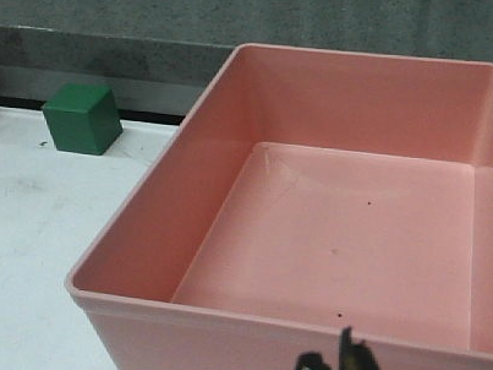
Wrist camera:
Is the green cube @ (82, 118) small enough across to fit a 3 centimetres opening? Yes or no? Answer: no
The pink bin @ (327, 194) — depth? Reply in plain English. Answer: It's 54.1 centimetres away.
